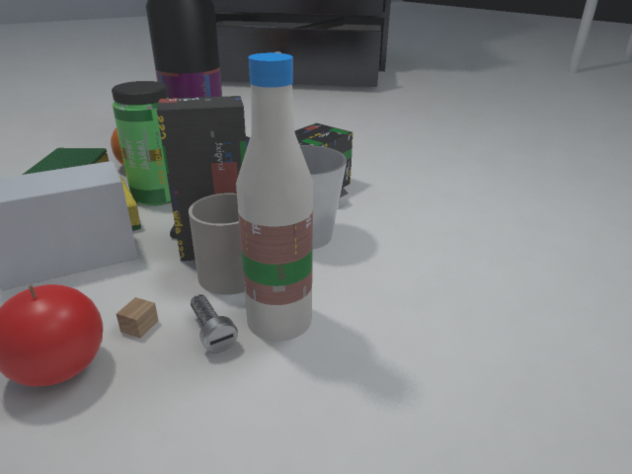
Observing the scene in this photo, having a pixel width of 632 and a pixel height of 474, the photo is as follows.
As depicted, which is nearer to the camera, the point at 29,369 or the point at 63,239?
the point at 29,369

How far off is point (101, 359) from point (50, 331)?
0.225 feet

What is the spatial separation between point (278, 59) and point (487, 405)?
0.293 metres

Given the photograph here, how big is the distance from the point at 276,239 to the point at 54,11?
100.70 inches

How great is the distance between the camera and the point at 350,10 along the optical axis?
1233 mm

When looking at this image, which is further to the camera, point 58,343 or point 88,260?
point 88,260

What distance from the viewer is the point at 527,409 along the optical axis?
14.05 inches

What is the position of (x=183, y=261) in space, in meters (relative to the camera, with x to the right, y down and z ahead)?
(-0.146, 0.027, 0.523)

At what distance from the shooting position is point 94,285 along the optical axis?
0.483 m

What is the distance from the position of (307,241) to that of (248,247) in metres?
0.047

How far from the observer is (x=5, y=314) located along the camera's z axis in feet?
1.115

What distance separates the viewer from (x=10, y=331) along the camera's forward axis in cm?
33.2

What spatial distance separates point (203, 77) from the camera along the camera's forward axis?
25.22 inches

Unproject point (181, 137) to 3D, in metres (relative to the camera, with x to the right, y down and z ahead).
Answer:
(-0.129, -0.095, 0.455)

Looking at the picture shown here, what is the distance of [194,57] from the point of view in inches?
24.49

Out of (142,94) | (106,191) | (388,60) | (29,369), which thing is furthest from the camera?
(388,60)

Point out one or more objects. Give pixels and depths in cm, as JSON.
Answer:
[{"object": "jar", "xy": [141, 139], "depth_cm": 58.4}, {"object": "block", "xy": [137, 317], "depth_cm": 41.0}, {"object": "box", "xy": [62, 223], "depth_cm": 47.1}]

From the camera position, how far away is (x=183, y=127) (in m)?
0.450
